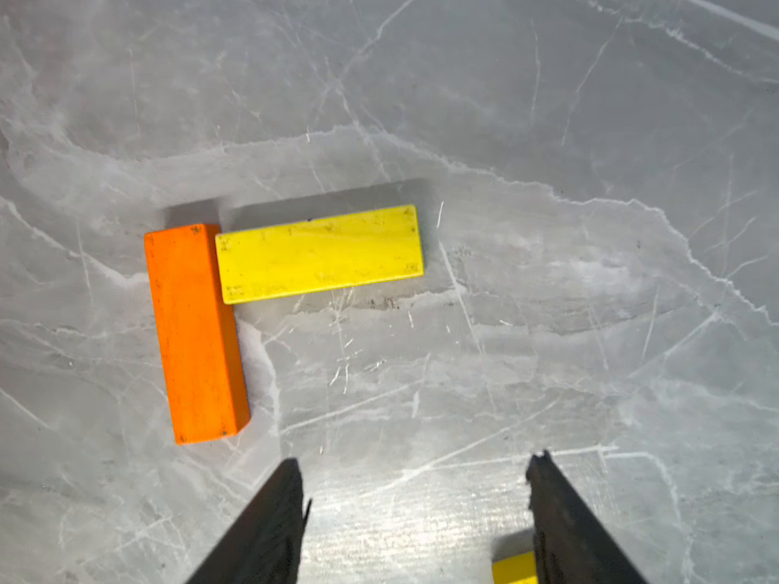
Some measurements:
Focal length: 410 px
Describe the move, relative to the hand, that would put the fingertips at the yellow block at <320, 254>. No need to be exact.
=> 4 cm left, 1 cm up, 10 cm forward
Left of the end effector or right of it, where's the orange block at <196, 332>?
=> left
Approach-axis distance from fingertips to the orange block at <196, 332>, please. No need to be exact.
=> ~8 cm
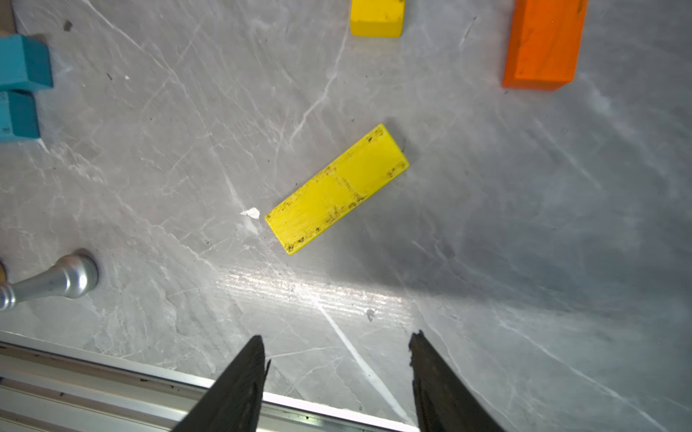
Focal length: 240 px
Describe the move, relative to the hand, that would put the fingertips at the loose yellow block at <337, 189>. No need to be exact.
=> 0 cm left, 3 cm up, 7 cm forward
